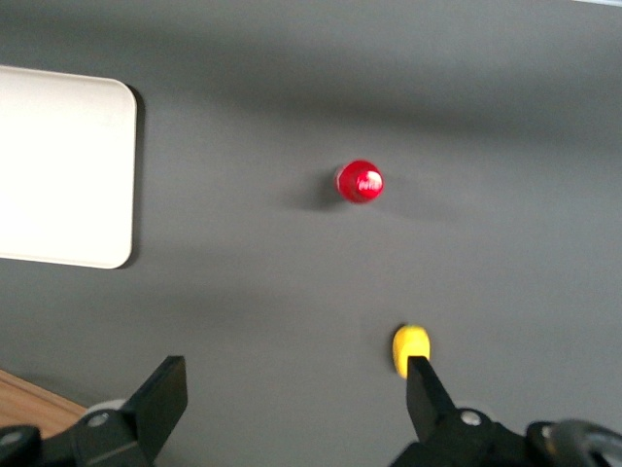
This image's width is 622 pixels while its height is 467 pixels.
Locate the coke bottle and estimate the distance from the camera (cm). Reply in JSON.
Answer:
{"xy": [360, 182], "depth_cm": 37.3}

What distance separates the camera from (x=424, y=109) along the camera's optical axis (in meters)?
0.529

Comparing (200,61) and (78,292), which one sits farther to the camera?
(78,292)

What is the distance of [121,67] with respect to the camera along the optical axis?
509mm

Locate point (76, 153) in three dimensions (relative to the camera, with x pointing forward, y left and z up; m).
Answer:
(0.523, 0.337, 0.114)

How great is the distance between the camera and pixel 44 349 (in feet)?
1.860

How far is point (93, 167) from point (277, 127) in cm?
26.7

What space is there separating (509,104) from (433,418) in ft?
1.794

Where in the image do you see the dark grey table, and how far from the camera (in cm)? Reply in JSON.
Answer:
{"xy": [253, 321], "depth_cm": 56.9}

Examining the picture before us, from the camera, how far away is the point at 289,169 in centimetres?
53.6

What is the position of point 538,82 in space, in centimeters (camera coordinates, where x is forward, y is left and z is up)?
(52.8, -31.8, 21.6)

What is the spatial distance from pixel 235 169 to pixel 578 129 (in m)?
0.501

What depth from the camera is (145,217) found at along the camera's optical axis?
1.774ft

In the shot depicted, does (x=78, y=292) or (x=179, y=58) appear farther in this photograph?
(x=78, y=292)

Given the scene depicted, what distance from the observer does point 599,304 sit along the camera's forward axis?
1.911 feet

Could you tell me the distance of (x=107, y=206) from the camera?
1.758ft

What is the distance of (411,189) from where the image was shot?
0.546 meters

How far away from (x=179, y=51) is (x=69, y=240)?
12.36 inches

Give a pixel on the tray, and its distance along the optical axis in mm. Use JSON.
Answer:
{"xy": [59, 165], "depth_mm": 525}
